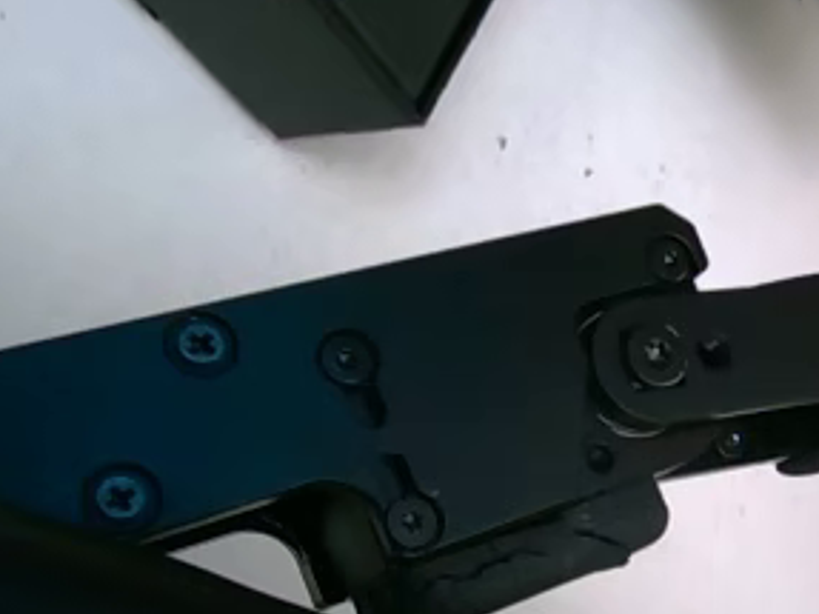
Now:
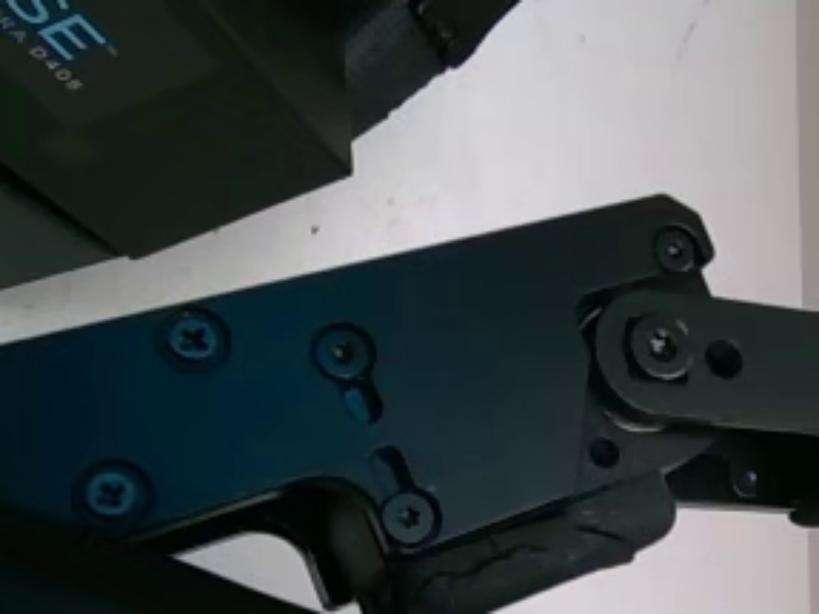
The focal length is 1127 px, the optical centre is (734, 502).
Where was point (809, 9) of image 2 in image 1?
out of view
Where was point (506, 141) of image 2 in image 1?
[782, 151]
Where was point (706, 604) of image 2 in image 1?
out of view
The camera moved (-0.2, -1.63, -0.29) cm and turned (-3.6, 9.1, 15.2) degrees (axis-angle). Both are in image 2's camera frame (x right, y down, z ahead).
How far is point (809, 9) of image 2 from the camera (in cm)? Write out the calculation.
Match in image 1: out of view, so can't triangulate
Depth ≈ 78.2 cm
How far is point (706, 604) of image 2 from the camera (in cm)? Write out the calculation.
Match in image 1: out of view, so can't triangulate
Depth ≈ 52.9 cm
